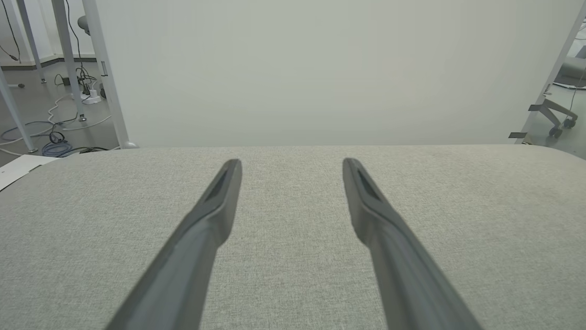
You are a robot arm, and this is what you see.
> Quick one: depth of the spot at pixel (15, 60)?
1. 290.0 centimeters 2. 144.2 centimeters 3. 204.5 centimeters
3. 204.5 centimeters
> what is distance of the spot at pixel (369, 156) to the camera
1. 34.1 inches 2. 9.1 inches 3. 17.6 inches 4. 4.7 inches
3. 17.6 inches
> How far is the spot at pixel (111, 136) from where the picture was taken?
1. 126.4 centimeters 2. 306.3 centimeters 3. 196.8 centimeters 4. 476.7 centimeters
1. 126.4 centimeters
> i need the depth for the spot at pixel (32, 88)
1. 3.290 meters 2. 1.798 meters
2. 1.798 meters
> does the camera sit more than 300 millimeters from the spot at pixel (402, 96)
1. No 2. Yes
2. Yes
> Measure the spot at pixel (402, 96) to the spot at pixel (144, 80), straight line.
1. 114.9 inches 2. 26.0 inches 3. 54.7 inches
2. 26.0 inches
